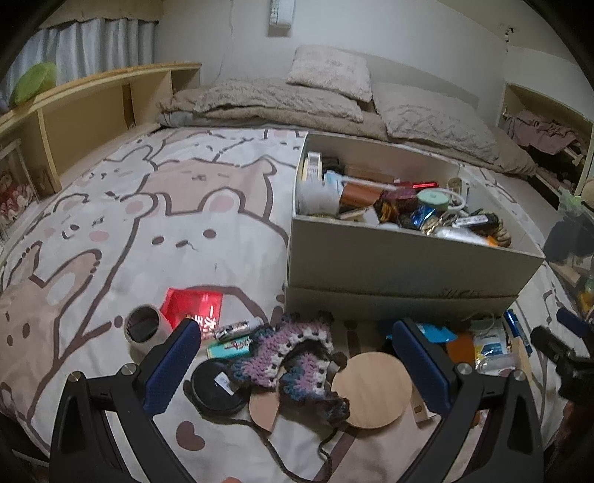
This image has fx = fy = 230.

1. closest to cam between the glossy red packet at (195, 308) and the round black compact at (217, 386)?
the round black compact
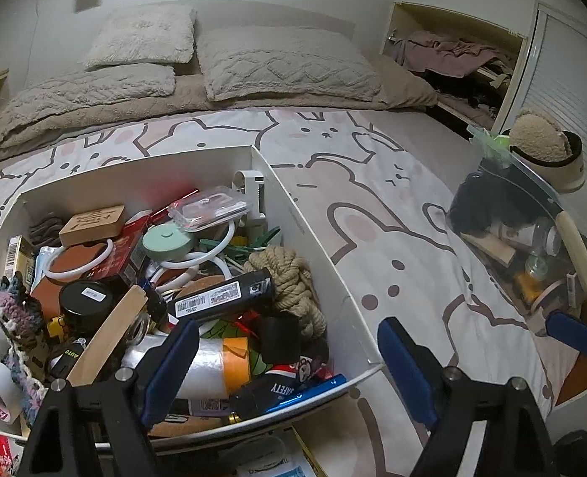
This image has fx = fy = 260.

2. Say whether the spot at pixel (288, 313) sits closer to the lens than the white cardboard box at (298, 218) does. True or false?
true
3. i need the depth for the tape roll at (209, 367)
13.1 cm
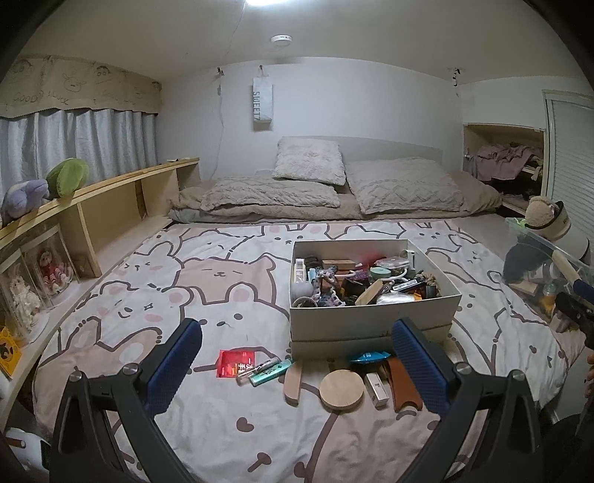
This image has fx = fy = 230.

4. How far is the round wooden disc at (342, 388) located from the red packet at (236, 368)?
17.8 cm
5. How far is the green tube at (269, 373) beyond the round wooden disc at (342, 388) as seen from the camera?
4.9 cm
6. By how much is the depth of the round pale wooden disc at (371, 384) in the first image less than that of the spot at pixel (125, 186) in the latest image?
76.0 cm
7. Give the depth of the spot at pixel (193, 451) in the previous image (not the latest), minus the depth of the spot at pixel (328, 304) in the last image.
-23.9 cm
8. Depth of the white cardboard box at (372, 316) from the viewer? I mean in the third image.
32.9 cm
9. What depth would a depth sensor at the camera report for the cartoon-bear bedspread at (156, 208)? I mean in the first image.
34.8 cm
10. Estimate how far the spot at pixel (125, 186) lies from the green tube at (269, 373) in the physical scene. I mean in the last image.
116.2 cm
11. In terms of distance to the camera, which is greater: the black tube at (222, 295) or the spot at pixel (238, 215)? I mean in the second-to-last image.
the spot at pixel (238, 215)
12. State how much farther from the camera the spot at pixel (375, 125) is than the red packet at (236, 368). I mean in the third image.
90.3 cm
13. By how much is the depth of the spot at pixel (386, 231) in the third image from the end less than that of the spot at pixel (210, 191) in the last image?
89.7 cm
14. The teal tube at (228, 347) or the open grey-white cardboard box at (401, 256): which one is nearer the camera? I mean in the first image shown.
the open grey-white cardboard box
